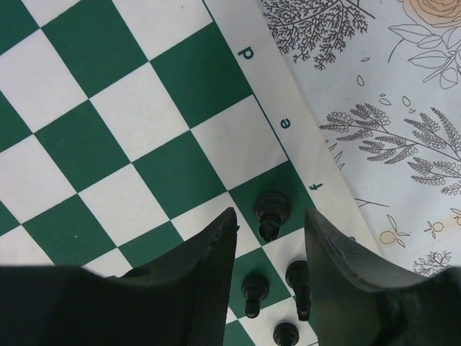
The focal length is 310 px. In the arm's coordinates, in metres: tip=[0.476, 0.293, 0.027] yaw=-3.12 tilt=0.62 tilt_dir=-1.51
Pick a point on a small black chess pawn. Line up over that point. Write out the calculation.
Small black chess pawn: at (296, 275)
Where the gripper would land: (271, 214)
Gap right in the picture ≈ 0.012 m
Gap up in the picture ≈ -0.040 m
Picture right, in the arm's axes = (cos(yaw), sin(yaw)) = (cos(-3.12), sin(-3.12)) = (-1.000, -0.022)
Picture up, in the arm's axes = (-sin(yaw), cos(yaw)) = (0.022, -1.000)
Move = gap right · picture right + gap up · picture up = 0.012 · (-1.000, -0.022) + (-0.040) · (0.022, -1.000) = (-0.013, 0.040) m
Target = tip + move = (0.476, 0.293) + (-0.013, 0.040) = (0.463, 0.333) m
Length of the move = √((-0.013)² + 0.040²) = 0.042 m
Lined up before moving (within 0.02 m)? 0.042 ≥ 0.02, so no
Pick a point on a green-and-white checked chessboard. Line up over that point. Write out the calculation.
Green-and-white checked chessboard: at (122, 142)
Where the gripper would land: (271, 214)
Gap right in the picture ≈ -0.077 m
Gap up in the picture ≈ 0.033 m
Picture right, in the arm's axes = (cos(yaw), sin(yaw)) = (cos(-3.12), sin(-3.12)) = (-1.000, -0.022)
Picture up, in the arm's axes = (-sin(yaw), cos(yaw)) = (0.022, -1.000)
Move = gap right · picture right + gap up · picture up = -0.077 · (-1.000, -0.022) + 0.033 · (0.022, -1.000) = (0.078, -0.031) m
Target = tip + move = (0.476, 0.293) + (0.078, -0.031) = (0.554, 0.262) m
Length of the move = √(0.078² + (-0.031)²) = 0.084 m
Lined up before moving (within 0.02 m)? 0.084 ≥ 0.02, so no
